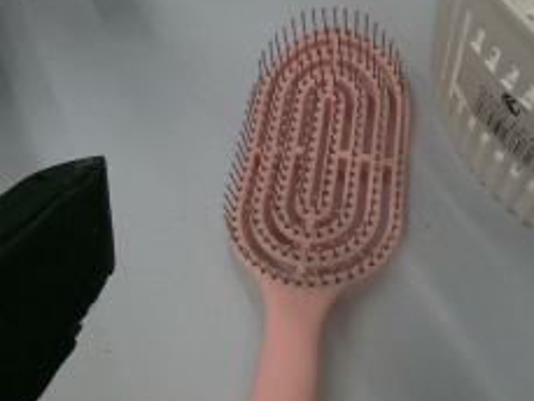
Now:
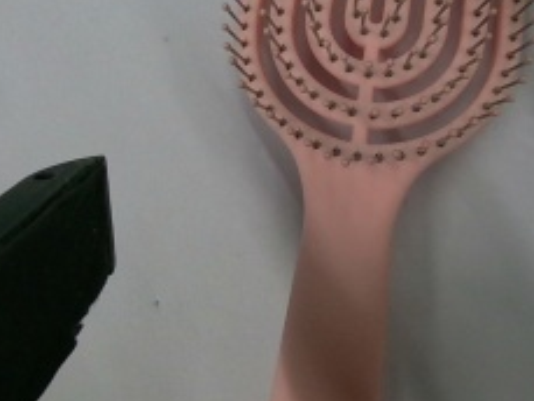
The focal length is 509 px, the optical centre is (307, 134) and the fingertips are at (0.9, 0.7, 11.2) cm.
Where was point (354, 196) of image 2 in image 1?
[297, 307]
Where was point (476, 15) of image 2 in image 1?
[373, 202]
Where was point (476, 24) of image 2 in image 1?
[374, 207]
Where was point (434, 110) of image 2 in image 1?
[348, 256]
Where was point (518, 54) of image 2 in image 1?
[401, 226]
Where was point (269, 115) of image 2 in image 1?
[246, 259]
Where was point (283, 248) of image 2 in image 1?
[251, 359]
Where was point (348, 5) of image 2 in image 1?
[297, 196]
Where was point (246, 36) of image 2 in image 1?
[235, 214]
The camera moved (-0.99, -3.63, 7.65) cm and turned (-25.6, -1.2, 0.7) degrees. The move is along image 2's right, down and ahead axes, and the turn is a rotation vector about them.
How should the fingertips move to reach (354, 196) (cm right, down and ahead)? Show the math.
Same point in image 1: (297, 307)
Lens distortion: small
With the camera's turn undone = (297, 307) rotated by (25.6, 1.2, -0.7) degrees = (309, 73)
Shift in y = 73 - 196 = -123 px
Pixels from centre = 73 - 134 = -61 px
Depth = (focal length * move down - pixels from centre * move ahead) / shift = (509 * (-3.63) - (-61) * 7.65) / (-123) = (-1847.67 - (-466.65)) / (-123) = -1381.02 / (-123) = 11.2 cm
Right of the camera = (x - centre x) * depth / focal length = (354 - 307) * 11.2 / 509 = 1.0 cm
Down from the camera = (y - centre y) * depth / focal length = (196 - 134) * 11.2 / 509 = 1.4 cm
From the fingertips = (right, down, depth) - fingertips = (1.0, 1.4, 11.2) - (0.9, 0.7, 11.2) = (0.1, 0.7, 0.0) cm
Would the fingertips close on that exact spot? yes
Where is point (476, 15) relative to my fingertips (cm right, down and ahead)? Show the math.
Same point in image 1: (373, 202)
Lens distortion: small
With the camera's turn undone = (373, 202) rotated by (25.6, 1.2, -0.7) degrees = (387, -32)
Shift in x = 387 - 476 = -89 px
Pixels from centre = 387 - 307 = 80 px
Depth = (focal length * move right - pixels from centre * move ahead) / shift = (509 * (-0.99) - 80 * 7.65) / (-89) = (-503.91 - 612) / (-89) = -1115.91 / (-89) = 12.5 cm
Right of the camera = (x - centre x) * depth / focal length = (476 - 307) * 12.5 / 509 = 4.2 cm
Down from the camera = (y - centre y) * depth / focal length = (15 - 134) * 12.5 / 509 = -2.9 cm
From the fingertips = (right, down, depth) - fingertips = (4.2, -2.9, 12.5) - (0.9, 0.7, 11.2) = (3.3, -3.6, 1.3) cm
Would the fingertips close on that exact spot? no
